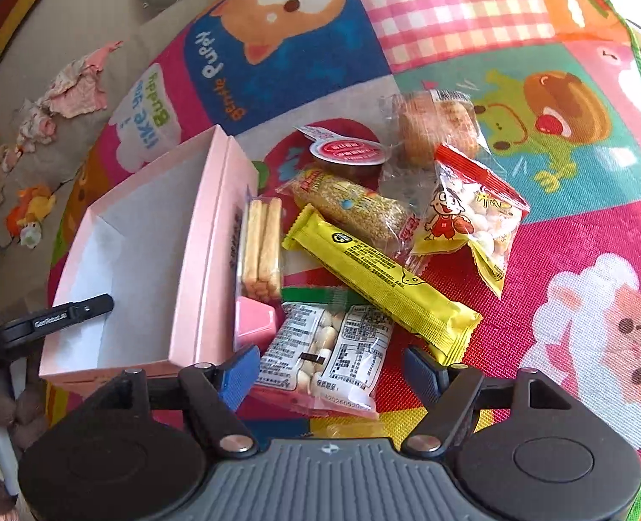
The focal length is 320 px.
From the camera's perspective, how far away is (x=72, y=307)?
0.211 meters

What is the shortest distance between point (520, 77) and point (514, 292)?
0.691 ft

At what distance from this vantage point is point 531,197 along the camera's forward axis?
176 millimetres

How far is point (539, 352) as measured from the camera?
13.3 cm

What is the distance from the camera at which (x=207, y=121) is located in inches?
12.70

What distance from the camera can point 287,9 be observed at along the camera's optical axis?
24.5 cm

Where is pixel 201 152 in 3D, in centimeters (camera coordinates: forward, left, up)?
(23.9, 9.8, 8.9)

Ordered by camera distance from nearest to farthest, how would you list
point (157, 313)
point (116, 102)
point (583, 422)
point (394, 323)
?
point (583, 422), point (394, 323), point (157, 313), point (116, 102)

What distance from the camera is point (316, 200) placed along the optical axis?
0.711ft

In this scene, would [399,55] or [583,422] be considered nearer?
[583,422]

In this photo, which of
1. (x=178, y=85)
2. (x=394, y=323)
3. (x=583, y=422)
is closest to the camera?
(x=583, y=422)

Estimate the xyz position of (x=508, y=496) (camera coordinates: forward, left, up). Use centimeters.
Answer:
(3.5, -3.1, -3.9)

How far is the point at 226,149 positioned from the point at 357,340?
0.576ft

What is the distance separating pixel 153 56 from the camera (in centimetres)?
75.0

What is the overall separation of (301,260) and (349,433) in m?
0.118

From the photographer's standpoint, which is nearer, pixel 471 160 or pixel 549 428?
pixel 549 428

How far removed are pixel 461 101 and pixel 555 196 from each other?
3.86 inches

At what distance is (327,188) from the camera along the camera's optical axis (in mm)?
213

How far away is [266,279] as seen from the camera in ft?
0.596

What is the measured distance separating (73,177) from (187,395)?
1.524m

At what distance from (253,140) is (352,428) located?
0.287 meters

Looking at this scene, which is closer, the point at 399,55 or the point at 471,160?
the point at 471,160

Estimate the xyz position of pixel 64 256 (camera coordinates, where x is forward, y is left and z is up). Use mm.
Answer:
(466, 493, 14)
